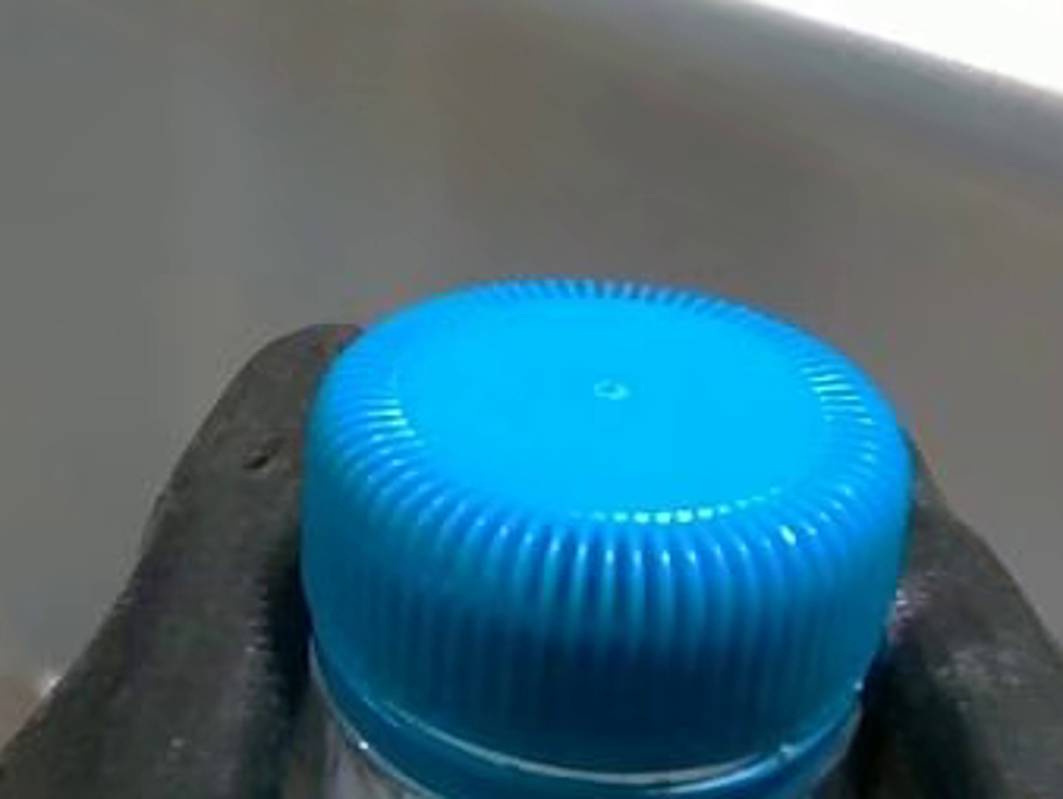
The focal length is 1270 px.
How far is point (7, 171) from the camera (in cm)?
25.0
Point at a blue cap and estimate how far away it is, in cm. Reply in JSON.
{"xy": [608, 504], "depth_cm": 5.9}
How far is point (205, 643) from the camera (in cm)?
6.3
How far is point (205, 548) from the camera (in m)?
0.07
